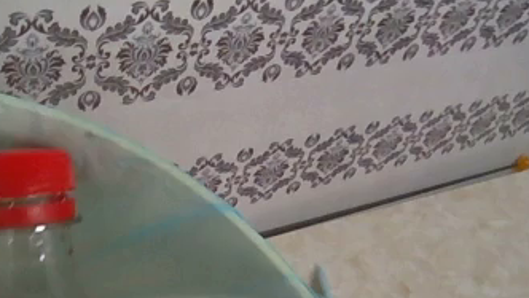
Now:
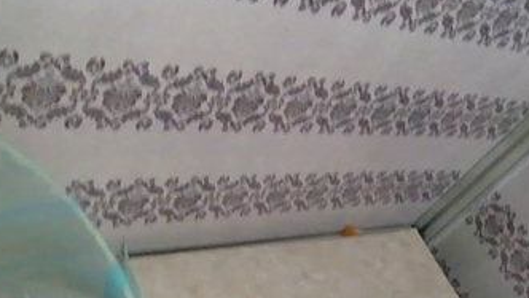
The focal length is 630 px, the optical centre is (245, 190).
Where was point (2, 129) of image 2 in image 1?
[104, 111]
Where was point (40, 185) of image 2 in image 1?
[158, 180]
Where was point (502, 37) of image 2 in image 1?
out of view
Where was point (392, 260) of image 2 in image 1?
out of view
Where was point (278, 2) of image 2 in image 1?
out of view
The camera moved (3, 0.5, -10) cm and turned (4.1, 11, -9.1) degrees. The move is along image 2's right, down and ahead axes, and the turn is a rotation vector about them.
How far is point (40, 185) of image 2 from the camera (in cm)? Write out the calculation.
In image 1: (158, 180)
Lens distortion: small
With the camera's turn undone = (158, 180) rotated by (-4.1, -11, 9.1) degrees = (29, 201)
Parallax in y = 201 - 185 = 16 px
Pixels from centre = 201 - 190 = 11 px
Depth = (focal length × move down - pixels from centre × move ahead) / parallax = (630 × 0.5 - 11 × (-10)) / 16 = (315 - (-110)) / 16 = 425 / 16 = 26.6 cm
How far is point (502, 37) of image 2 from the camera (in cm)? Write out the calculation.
In image 1: out of view, so can't triangulate
Depth ≈ 63.0 cm
